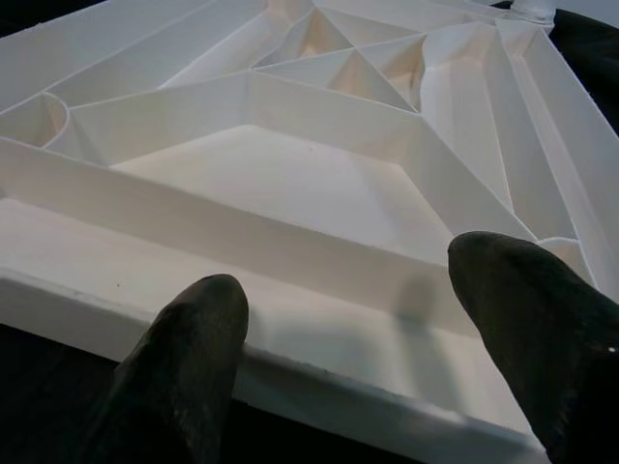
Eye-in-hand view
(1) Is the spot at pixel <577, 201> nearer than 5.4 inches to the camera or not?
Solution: No
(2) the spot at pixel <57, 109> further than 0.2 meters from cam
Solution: No
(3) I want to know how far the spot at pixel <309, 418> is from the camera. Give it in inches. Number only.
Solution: 4.2
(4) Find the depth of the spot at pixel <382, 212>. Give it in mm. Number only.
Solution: 174
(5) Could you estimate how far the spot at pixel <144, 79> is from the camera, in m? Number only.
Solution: 0.204
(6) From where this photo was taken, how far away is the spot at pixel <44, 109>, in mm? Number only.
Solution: 153
